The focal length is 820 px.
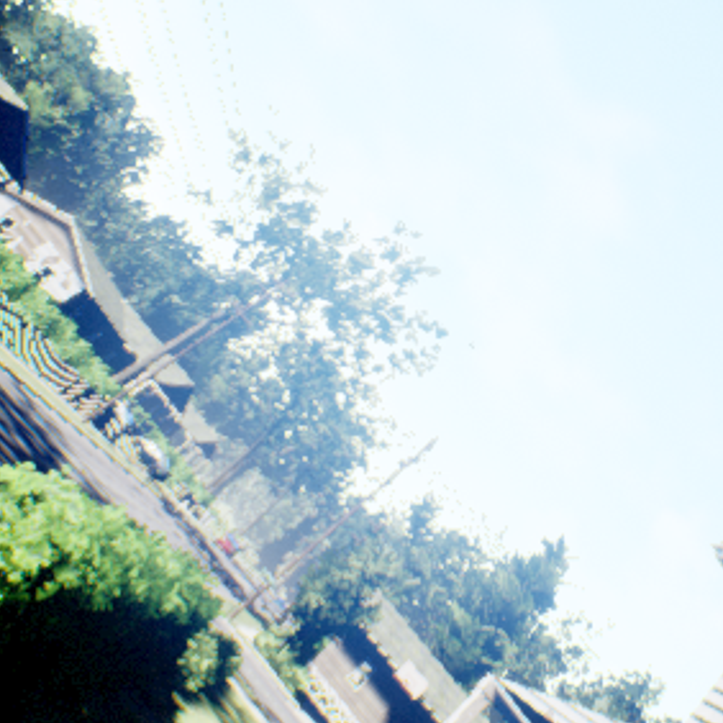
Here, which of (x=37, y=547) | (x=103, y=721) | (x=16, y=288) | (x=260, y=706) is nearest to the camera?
(x=37, y=547)

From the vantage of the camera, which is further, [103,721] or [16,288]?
[16,288]

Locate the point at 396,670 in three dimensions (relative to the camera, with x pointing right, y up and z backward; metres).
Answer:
(2.86, -17.99, -52.53)

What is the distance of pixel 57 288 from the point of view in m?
64.6

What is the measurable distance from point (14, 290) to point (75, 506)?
47.2 meters

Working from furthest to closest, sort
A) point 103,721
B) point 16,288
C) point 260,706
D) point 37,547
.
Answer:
point 16,288 > point 260,706 > point 103,721 > point 37,547

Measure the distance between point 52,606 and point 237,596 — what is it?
5067 centimetres

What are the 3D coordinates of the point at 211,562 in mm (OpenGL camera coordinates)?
(-8497, -12210, -57686)

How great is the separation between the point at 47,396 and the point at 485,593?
39.5m

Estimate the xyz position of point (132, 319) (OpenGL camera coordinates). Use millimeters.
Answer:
(-18811, 4435, -78158)

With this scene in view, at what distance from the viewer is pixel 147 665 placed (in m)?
13.9

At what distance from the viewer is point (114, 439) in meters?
55.0

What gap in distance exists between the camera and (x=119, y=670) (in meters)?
12.0

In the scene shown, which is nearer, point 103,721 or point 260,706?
point 103,721

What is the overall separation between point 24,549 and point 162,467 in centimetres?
6159

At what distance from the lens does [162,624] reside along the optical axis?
12.4 m

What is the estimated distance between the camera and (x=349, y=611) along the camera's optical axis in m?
40.4

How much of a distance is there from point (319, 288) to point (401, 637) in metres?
23.0

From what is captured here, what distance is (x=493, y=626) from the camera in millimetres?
62997

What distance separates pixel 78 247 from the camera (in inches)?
2582

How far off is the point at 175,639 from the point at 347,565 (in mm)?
27418

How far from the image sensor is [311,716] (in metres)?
42.0
